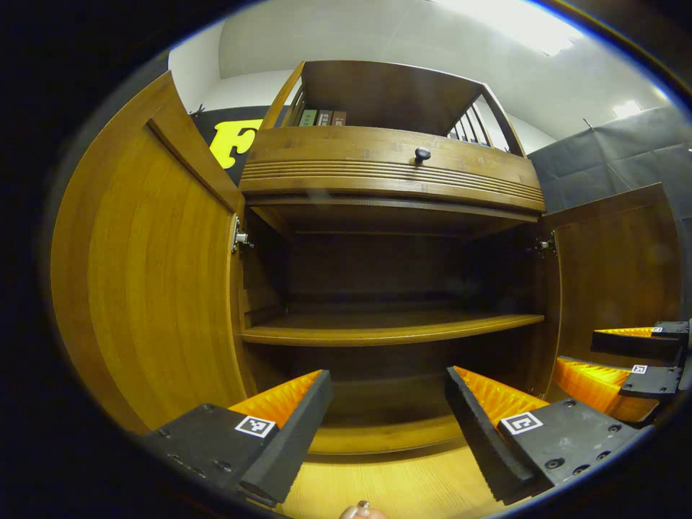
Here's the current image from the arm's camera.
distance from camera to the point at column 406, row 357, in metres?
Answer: I'd estimate 0.63 metres.
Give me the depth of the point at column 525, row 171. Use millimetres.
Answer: 341 millimetres from the camera.
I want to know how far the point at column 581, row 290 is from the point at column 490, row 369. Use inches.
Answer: I'd say 15 inches.
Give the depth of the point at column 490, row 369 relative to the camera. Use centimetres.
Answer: 47 centimetres from the camera.
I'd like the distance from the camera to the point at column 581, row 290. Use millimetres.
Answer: About 240 millimetres from the camera.
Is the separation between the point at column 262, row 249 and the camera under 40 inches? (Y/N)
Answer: Y.
